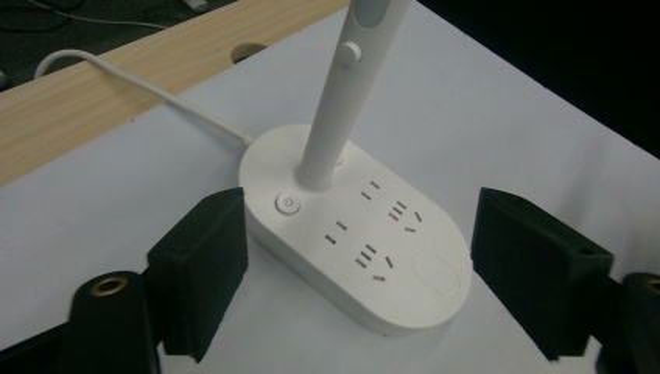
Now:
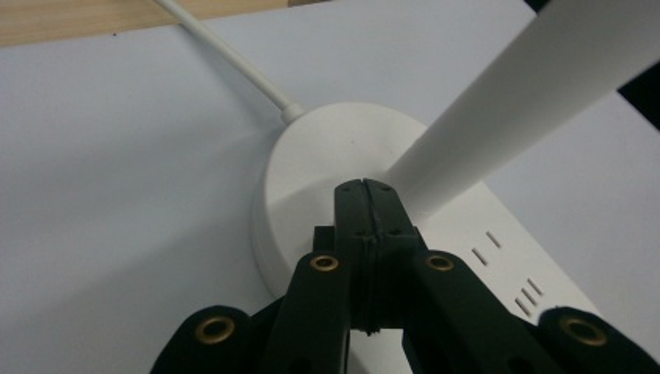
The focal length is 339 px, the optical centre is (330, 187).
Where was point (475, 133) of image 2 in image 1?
[320, 140]
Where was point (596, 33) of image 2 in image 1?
[334, 103]
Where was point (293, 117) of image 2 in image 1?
[247, 144]
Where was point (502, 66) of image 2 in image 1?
[317, 113]
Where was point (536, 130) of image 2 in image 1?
[340, 135]
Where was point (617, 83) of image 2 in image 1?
[355, 114]
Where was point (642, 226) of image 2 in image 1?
[507, 151]
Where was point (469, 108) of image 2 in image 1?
[314, 130]
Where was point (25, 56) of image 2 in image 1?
[92, 149]
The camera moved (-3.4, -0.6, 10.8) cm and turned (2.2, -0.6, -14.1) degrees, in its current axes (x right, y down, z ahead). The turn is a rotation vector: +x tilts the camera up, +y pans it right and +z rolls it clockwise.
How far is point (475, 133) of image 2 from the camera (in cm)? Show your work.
Match in image 1: (320, 140)
Lens distortion: small
Corrected for the turn = (320, 140) rotated by (-2.2, 0.6, 14.1) degrees = (334, 152)
Shift in x = 334 − 475 = -141 px
Pixels from centre = 334 − 330 = 4 px
Depth = (focal length × move right − pixels from centre × move ahead) / shift = (339 × (-3.4) − 4 × 10.8) / (-141) = (-1152.6 − 43.2) / (-141) = -1195.8 / (-141) = 8.5 cm
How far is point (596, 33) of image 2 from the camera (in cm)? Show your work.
Match in image 1: (334, 103)
Lens distortion: small
Corrected for the turn = (334, 103) rotated by (-2.2, 0.6, 14.1) degrees = (356, 120)
Shift in x = 356 − 596 = -240 px
Pixels from centre = 356 − 330 = 26 px
Depth = (focal length × move right − pixels from centre × move ahead) / shift = (339 × (-3.4) − 26 × 10.8) / (-240) = (-1152.6 − 280.8) / (-240) = -1433.4 / (-240) = 6.0 cm
